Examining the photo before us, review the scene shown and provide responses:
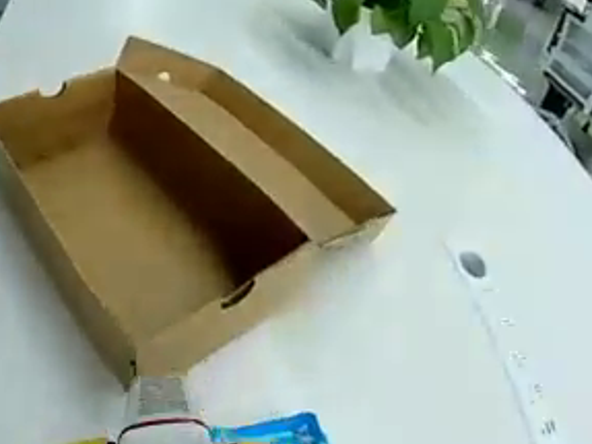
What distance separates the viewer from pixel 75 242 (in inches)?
14.08

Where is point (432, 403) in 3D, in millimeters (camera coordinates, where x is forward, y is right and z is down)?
(362, 133, 158)

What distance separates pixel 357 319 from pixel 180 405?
0.972 ft

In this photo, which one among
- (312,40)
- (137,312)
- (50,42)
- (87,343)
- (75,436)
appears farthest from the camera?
(312,40)

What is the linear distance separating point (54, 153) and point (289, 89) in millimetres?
375

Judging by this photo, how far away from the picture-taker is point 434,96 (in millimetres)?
818

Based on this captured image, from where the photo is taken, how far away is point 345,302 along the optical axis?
1.341 feet

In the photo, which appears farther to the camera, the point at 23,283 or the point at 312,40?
the point at 312,40

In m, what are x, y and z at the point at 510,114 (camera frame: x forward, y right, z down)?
(0.910, 0.515, -0.248)

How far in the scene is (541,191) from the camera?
2.331ft

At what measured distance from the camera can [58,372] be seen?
27.8 cm

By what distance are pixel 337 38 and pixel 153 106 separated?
462 mm

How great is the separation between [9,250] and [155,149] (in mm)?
180

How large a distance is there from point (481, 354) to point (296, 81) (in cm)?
48.7

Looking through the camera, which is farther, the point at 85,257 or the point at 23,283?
the point at 85,257

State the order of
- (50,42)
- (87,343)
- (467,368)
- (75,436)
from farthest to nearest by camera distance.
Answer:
(50,42), (467,368), (87,343), (75,436)

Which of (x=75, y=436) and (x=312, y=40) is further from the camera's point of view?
(x=312, y=40)

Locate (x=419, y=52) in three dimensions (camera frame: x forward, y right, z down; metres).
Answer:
(0.716, 0.235, -0.295)

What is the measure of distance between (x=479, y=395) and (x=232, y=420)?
250 millimetres

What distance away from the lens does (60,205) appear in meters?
0.381

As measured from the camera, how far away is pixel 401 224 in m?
0.513

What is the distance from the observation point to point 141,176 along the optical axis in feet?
1.437

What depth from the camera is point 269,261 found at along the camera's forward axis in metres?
0.365
